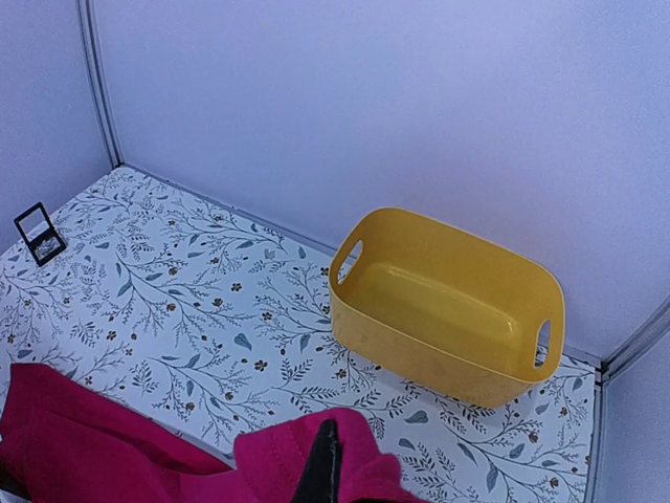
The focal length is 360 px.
Q: Can you tell how far pixel 231,354 is from the camera in cm? No need to be exact. Format: JSON
A: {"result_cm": 46}
Q: Which sits in front relative to the camera, pixel 613,152 or pixel 605,388? Format: JSON
A: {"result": "pixel 613,152"}
Q: Between pixel 157,146 and pixel 621,423, what's the distance in cm? No need to be exact. Format: JSON
A: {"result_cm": 102}
Q: Which has the lower depth value, pixel 157,146 or pixel 81,478? Format: JSON
A: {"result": "pixel 81,478"}
Q: What's the range from the camera to pixel 327,354 in cm? No need to be exact. Format: JSON
A: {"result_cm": 47}
Q: Can you tell how far pixel 621,423 is from the camera in cm? No need to be exact. Format: JSON
A: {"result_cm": 39}
